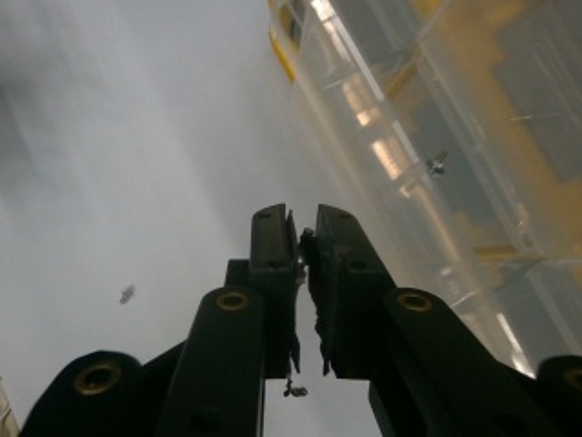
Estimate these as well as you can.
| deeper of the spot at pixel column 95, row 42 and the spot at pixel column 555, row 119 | The spot at pixel column 95, row 42. |
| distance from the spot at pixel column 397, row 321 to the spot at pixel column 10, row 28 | 48.2 centimetres. |
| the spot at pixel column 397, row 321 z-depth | 6.7 centimetres. |
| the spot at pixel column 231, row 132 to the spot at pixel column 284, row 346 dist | 33.6 centimetres. |
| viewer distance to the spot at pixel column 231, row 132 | 39.0 centimetres. |
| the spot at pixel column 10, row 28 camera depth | 37.7 centimetres. |
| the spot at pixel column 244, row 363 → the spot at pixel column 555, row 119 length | 20.1 centimetres. |
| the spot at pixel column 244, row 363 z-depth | 5.6 centimetres. |
